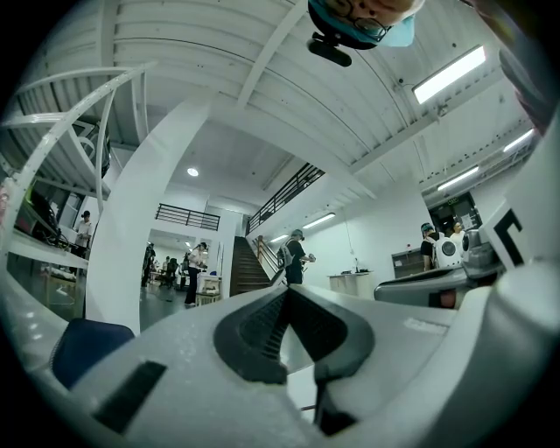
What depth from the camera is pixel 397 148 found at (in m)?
1.503

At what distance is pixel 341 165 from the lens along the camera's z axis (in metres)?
2.074

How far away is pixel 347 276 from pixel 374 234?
3.910 ft

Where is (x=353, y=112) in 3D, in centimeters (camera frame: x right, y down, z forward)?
(90.6, -142.4, 129.3)

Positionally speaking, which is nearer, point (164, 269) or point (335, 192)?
point (335, 192)

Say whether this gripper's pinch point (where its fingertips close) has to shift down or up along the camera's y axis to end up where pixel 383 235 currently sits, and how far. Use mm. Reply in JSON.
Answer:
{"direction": "down", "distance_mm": 257}

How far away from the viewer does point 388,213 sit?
2533 mm

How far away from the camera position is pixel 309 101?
4.016ft

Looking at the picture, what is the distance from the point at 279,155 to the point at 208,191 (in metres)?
3.836

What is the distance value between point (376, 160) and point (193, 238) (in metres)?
6.799

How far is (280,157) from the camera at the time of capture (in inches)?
211.99

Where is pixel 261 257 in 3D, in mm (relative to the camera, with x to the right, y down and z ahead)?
(-830, 1305, 4697)

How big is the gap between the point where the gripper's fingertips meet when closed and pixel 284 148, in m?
1.826

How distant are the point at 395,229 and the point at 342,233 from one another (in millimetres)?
1381

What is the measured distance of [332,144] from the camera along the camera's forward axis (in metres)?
1.805

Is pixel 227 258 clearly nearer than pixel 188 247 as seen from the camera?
Yes

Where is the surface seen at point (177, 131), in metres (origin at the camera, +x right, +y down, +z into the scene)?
(-0.770, -0.655, 0.684)

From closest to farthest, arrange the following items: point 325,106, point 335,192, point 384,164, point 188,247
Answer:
point 325,106 → point 384,164 → point 335,192 → point 188,247

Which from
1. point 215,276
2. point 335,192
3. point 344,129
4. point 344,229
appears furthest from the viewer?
point 344,229

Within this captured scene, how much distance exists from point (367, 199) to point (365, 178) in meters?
0.811

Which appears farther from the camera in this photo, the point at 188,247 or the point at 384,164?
the point at 188,247

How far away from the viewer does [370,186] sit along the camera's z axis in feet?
8.411

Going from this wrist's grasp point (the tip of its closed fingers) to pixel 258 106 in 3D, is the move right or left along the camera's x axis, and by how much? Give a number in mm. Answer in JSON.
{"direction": "left", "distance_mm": 313}

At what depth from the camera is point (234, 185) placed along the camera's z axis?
254.75 inches

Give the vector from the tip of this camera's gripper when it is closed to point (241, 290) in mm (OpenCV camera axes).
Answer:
(-998, 1576, 2722)

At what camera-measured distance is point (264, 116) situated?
4.448 ft

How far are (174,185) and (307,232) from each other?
259.83 inches
